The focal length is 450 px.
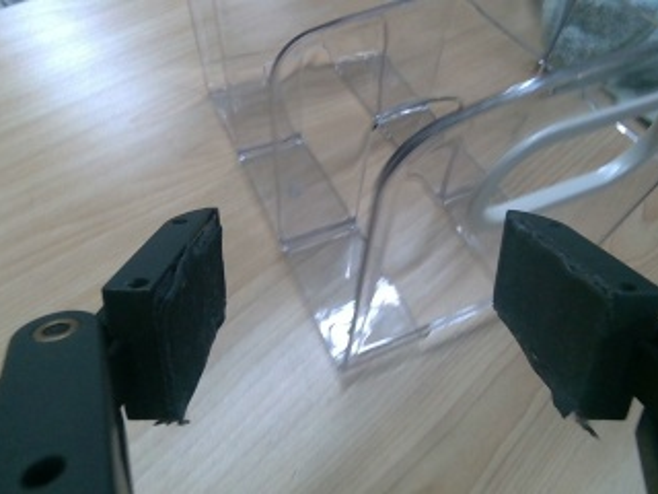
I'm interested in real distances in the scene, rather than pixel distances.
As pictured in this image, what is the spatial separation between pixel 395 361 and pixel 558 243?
14.2cm

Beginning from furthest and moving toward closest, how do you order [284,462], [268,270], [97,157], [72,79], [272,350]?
[72,79] → [97,157] → [268,270] → [272,350] → [284,462]

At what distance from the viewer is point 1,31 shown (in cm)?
37.3

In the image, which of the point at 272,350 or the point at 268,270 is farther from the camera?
the point at 268,270

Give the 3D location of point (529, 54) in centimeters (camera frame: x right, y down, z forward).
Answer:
(17.0, -16.2, 37.3)

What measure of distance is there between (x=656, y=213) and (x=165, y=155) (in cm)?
31.6

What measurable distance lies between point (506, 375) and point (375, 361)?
64 millimetres

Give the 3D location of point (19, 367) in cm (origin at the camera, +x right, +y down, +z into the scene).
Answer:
(-4.4, 1.7, 6.3)

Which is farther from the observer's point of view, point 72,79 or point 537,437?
point 72,79

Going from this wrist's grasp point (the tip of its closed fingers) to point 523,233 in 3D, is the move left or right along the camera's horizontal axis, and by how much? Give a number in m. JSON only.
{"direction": "right", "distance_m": 0.036}

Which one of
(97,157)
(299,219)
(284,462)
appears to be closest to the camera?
(284,462)

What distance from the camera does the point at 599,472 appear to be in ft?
0.624

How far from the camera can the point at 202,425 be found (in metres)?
0.198

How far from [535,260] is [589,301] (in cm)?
1.7

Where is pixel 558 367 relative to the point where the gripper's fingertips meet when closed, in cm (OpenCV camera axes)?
(3.8, 2.7, -2.4)

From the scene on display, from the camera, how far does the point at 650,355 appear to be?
7.0 centimetres

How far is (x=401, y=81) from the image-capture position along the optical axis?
0.348 meters

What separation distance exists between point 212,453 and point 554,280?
0.164 meters

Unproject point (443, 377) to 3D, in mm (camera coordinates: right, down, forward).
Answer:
(55, 62, 213)

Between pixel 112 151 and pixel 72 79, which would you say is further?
pixel 72 79

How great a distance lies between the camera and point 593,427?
0.659ft

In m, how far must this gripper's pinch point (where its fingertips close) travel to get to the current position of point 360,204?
0.168

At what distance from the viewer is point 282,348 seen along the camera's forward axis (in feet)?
0.720

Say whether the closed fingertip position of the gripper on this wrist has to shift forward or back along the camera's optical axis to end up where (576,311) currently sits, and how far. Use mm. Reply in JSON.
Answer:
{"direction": "back", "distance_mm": 30}

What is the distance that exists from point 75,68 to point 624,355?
0.399 metres

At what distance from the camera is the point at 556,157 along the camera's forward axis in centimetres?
30.1

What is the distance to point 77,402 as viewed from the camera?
57mm
